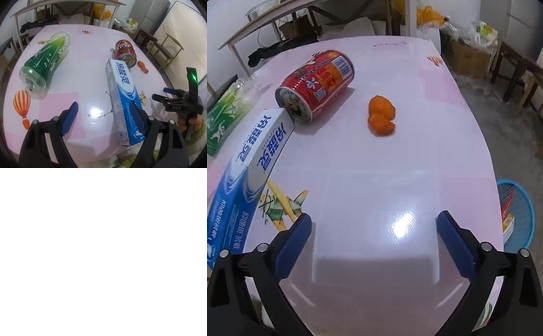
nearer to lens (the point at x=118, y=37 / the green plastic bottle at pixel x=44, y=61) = green plastic bottle at pixel x=44, y=61
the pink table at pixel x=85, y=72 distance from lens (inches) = 7.9
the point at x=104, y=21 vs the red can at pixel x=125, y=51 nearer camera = red can at pixel x=125, y=51
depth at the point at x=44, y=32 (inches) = 11.7
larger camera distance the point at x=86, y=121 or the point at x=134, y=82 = point at x=134, y=82
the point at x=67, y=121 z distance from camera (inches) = 3.0
